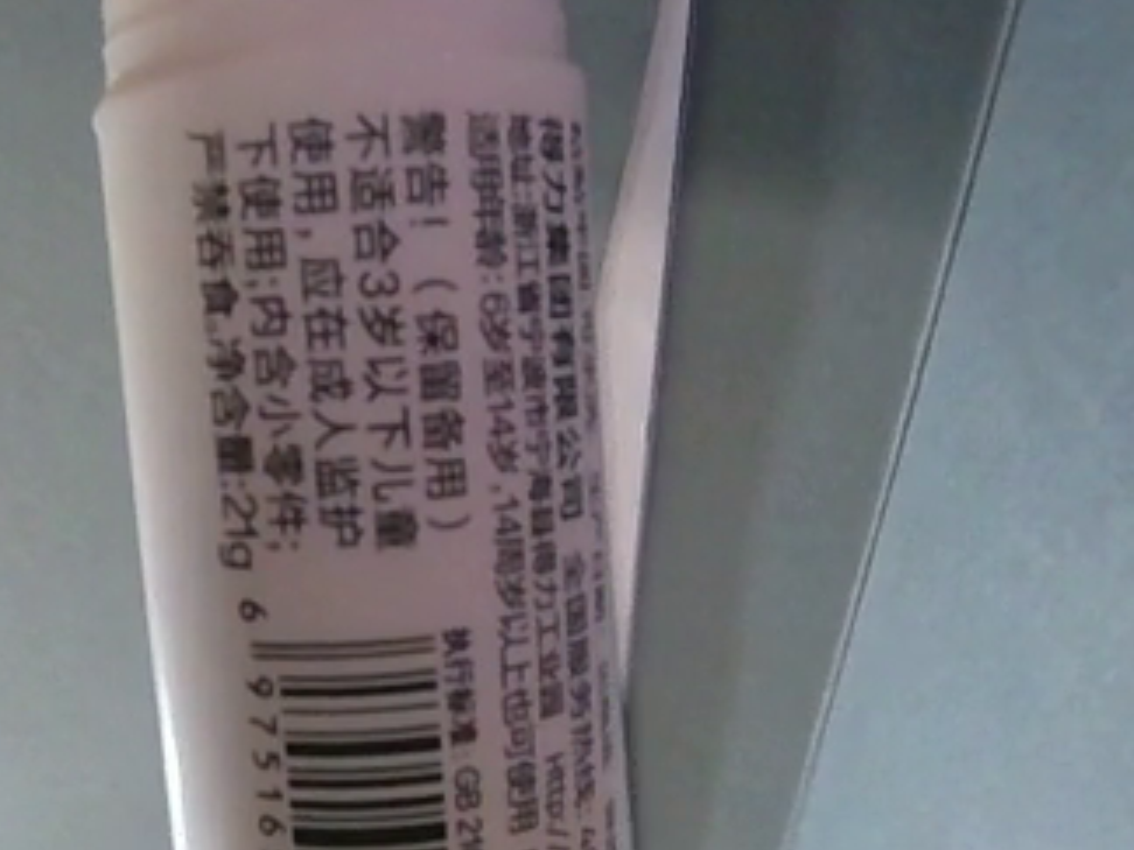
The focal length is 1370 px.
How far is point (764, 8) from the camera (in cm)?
9.7
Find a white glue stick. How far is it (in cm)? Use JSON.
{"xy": [341, 127], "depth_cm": 6.3}
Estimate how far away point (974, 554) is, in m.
0.131
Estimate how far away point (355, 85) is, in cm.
6.3
